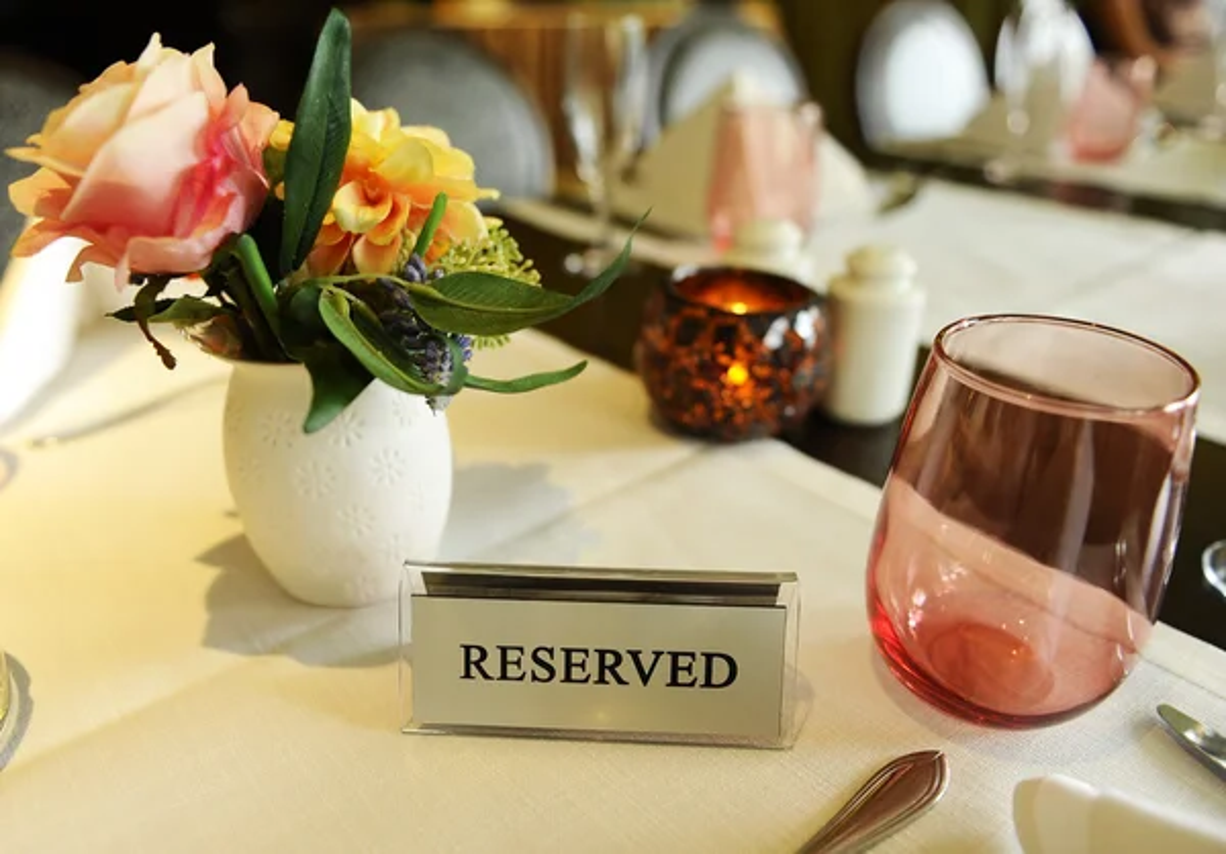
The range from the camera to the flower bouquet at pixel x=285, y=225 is fifty-four centimetres.
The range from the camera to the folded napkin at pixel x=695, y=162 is one hundred six centimetres.
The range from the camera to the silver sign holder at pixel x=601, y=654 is fifty-five centimetres.
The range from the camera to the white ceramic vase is fifty-nine centimetres.
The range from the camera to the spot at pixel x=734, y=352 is seventy-two centimetres.
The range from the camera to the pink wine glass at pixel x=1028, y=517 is fifty-two centimetres.
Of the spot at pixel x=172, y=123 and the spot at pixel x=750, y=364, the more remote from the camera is the spot at pixel x=750, y=364.
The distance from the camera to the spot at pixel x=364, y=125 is fifty-six centimetres.
